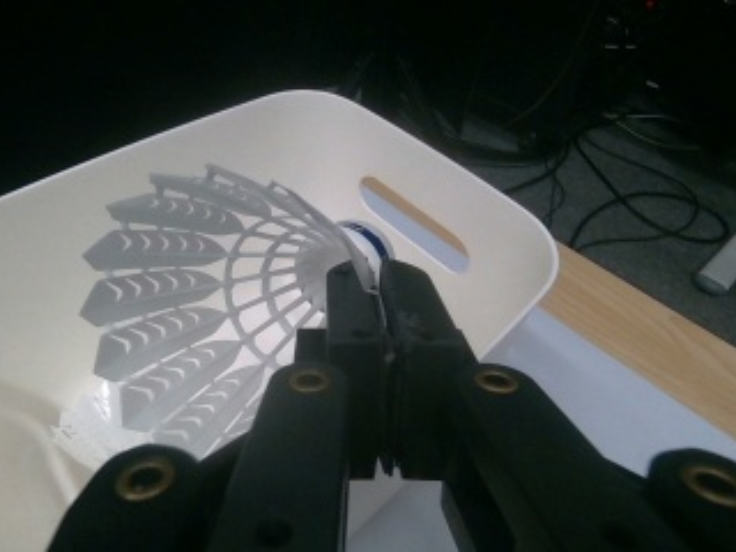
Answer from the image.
**Question:** What is the depth value of the surface at (254, 47)?
**Answer:** 123.0cm

**Question:** Check whether the distance from the camera to the surface at (12, 139) exceeds 50cm.
**Answer:** yes

**Question:** Please tell me the depth of the surface at (83, 118) as seen from the camera.
**Answer:** 103.3cm

**Question:** The surface at (387, 72) is how far from the camera?
**Answer:** 143.4cm

**Question:** Measured from the camera, is the surface at (622, 396) farther than the surface at (569, 56)?
**Answer:** no

**Question:** How much distance separates the camera from the surface at (362, 129)?
**Answer:** 28.1cm

